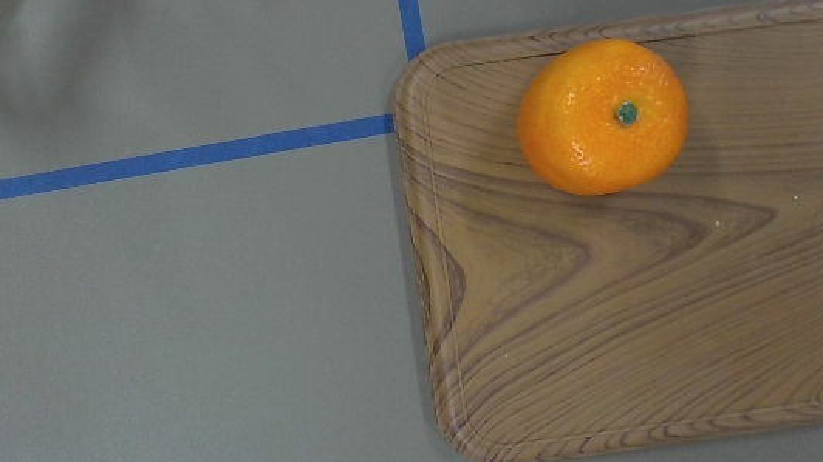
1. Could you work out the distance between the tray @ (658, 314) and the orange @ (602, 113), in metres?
0.117
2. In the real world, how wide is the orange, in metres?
0.071
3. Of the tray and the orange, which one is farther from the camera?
tray
